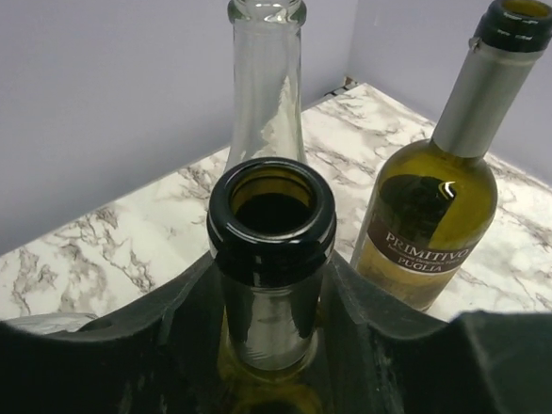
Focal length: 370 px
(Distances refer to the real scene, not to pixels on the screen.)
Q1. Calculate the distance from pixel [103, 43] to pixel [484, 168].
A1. The distance is about 379 mm.

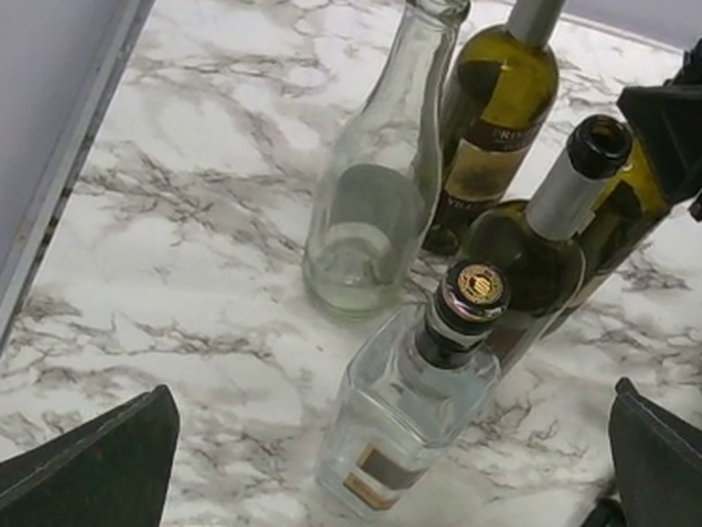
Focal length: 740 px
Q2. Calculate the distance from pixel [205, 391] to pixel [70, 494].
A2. The distance is about 449 mm.

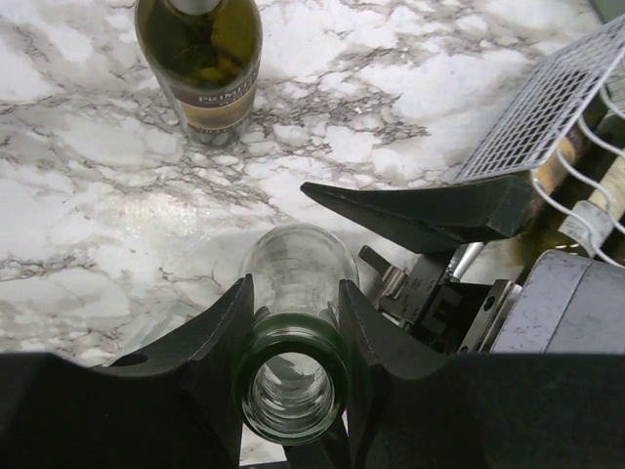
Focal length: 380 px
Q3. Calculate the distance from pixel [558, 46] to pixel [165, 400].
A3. The distance is about 613 mm.

